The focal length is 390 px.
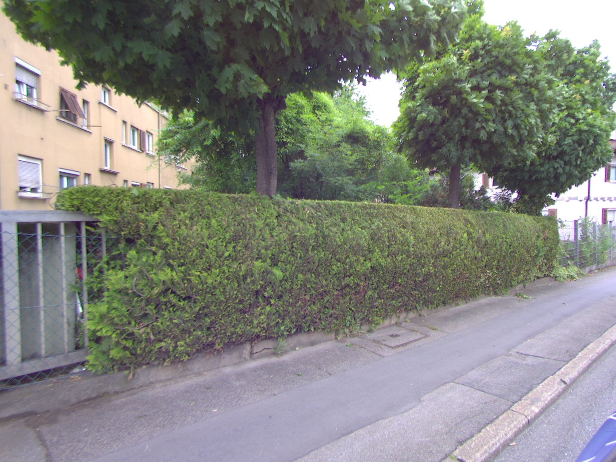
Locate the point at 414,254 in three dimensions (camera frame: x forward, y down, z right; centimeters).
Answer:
(538, 32, 149)

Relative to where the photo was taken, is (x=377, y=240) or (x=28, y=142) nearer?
(x=377, y=240)

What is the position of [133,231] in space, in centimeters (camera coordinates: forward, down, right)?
(301, 1, -135)

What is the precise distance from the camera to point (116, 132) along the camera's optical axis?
1905 centimetres

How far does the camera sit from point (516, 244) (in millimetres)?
7685

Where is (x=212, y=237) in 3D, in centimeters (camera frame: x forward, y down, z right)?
(335, 6, -82)

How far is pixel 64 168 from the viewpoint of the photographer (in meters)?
14.8

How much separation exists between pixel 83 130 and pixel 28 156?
361cm

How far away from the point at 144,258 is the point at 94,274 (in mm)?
377

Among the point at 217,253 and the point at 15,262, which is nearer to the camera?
the point at 15,262

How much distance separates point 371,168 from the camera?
12664mm

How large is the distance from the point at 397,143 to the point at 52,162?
1267 cm

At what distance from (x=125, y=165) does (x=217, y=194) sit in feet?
61.5

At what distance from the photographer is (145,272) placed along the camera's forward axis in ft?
9.95

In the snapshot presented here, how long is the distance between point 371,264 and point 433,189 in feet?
27.7

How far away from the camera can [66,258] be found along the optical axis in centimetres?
289

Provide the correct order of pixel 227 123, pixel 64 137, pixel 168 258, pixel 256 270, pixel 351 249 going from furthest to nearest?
pixel 64 137
pixel 351 249
pixel 227 123
pixel 256 270
pixel 168 258

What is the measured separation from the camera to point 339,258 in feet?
14.5

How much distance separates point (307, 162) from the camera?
10.9 meters

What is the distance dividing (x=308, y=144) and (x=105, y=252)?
29.1 feet

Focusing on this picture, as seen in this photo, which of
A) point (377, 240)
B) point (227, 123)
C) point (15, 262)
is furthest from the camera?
point (377, 240)

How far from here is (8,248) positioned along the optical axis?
263 centimetres

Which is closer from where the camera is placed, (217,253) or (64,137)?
(217,253)
